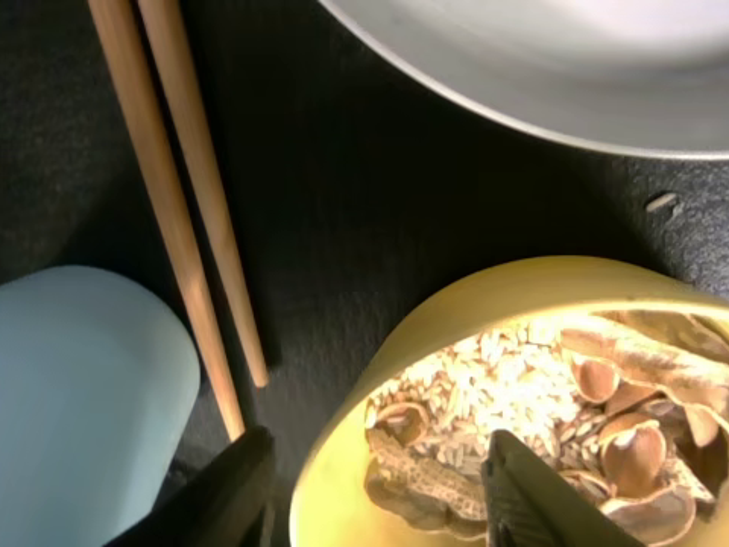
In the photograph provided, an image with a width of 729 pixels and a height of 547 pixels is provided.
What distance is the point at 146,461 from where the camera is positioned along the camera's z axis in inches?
4.20

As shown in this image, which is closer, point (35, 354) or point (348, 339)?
point (35, 354)

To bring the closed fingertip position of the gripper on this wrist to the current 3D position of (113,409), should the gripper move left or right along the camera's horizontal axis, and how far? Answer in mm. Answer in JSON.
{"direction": "left", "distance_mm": 54}

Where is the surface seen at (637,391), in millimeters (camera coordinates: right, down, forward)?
(67, 29, 118)

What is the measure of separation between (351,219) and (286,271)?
0.02m

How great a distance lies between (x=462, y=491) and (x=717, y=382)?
6.9cm

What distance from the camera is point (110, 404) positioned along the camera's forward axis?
102mm

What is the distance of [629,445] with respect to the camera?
0.395 feet

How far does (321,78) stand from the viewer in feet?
0.35

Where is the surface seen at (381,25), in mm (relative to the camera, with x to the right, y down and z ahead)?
(3, -49, 97)

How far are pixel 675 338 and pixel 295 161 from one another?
3.82 inches

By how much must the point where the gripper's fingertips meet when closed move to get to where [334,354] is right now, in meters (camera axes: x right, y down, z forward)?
(-0.011, -0.012, 0.044)

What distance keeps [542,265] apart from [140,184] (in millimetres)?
100

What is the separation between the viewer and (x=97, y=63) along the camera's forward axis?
11.3 centimetres

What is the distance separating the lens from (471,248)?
0.395 ft

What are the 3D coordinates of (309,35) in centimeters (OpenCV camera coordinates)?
(-1.2, -5.1, 10.5)

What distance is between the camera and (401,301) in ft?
0.42

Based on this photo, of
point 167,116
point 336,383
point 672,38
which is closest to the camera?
point 672,38

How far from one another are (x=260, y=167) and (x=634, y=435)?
11.3cm

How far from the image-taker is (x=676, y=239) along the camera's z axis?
112mm

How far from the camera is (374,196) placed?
118mm

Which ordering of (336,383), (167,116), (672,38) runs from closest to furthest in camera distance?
(672,38), (167,116), (336,383)

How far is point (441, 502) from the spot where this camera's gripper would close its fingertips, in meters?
0.05

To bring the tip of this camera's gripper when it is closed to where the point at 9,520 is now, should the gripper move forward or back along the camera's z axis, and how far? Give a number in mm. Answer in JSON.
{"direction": "back", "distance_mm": 19}

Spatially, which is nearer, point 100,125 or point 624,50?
point 624,50

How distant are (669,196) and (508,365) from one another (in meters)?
0.05

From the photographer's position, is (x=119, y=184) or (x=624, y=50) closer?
(x=624, y=50)
